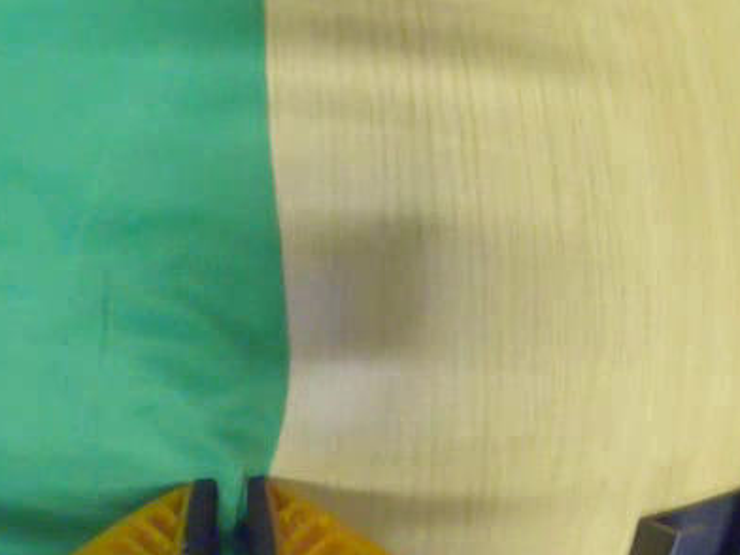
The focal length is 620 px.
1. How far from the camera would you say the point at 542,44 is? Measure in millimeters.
165 mm.
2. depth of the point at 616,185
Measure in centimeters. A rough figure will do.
17 cm.
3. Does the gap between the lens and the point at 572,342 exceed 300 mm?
No.
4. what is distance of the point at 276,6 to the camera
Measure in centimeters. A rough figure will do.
15 cm.
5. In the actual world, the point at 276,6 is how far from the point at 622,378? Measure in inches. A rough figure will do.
6 in.
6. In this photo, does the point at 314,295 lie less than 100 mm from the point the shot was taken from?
No.
